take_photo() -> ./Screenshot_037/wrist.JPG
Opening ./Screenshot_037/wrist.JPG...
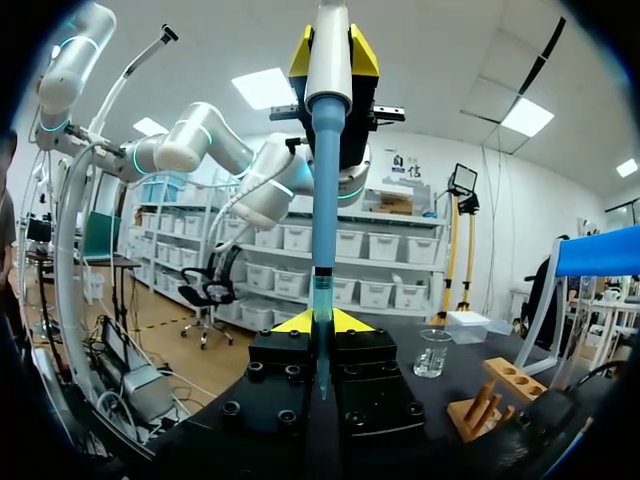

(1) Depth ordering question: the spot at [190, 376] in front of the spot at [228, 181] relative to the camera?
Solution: yep
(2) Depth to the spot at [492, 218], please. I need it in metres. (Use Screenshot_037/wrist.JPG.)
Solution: 2.01 m
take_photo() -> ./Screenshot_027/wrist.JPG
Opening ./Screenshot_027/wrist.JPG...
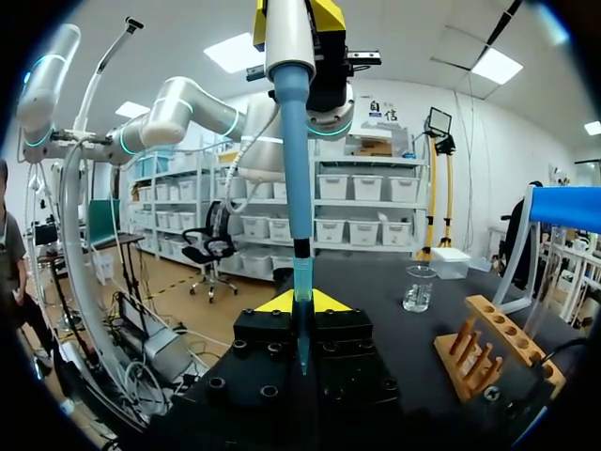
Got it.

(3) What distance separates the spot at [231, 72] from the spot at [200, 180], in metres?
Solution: 1.46 m
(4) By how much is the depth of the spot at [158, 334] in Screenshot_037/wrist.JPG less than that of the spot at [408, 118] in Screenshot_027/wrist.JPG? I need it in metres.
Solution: 0.68 m
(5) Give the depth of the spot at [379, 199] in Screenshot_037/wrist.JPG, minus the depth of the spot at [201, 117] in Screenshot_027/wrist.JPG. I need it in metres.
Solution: 1.67 m
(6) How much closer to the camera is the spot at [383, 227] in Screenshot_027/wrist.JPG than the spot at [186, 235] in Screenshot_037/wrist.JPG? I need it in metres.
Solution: 0.53 m
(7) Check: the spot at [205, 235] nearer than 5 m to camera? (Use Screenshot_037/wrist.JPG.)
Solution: yep
